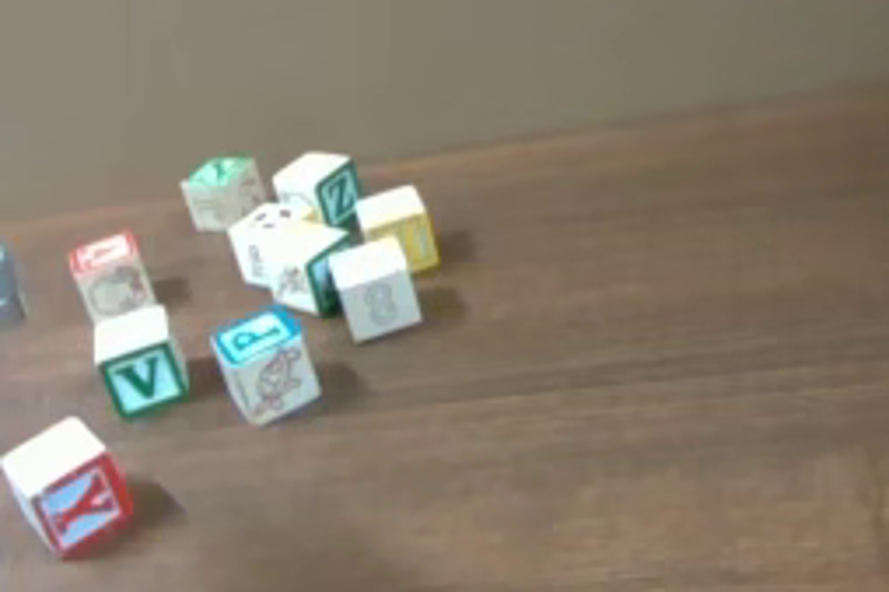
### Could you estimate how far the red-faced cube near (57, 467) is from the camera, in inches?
15.0 in

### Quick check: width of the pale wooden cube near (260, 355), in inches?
1.2 in

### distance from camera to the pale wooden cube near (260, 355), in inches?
17.0 in

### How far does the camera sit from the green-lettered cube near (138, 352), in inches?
17.9 in

